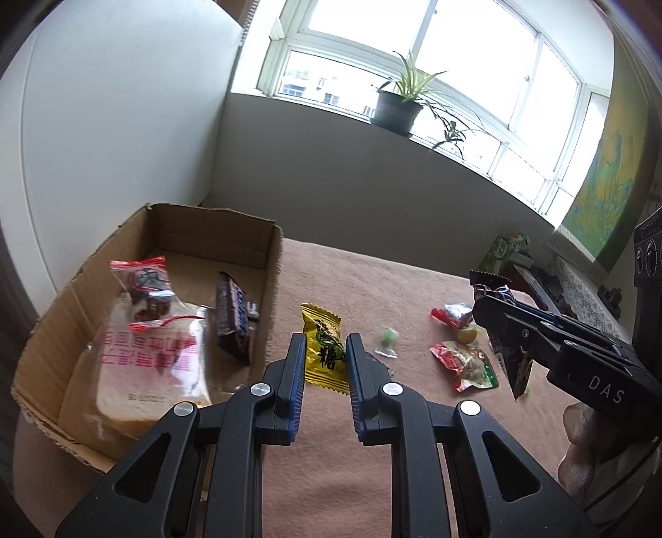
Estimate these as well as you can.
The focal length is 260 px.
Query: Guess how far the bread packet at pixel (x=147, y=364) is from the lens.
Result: It's 12.0 centimeters away.
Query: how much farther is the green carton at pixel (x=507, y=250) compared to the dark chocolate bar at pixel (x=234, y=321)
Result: by 64.7 centimeters
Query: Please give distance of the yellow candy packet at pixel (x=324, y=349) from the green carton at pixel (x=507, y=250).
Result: It's about 103.2 centimeters.
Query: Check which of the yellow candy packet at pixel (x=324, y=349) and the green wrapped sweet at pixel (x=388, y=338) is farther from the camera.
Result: The green wrapped sweet is farther.
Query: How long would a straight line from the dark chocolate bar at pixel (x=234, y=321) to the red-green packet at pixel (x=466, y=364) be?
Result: It comes to 24.6 centimeters.
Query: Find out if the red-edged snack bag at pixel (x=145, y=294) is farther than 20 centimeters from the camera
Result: no
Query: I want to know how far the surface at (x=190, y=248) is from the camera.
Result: 26.8 centimeters, roughly.
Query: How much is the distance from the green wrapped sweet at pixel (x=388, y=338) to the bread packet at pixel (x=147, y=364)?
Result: Roughly 22.4 centimeters.
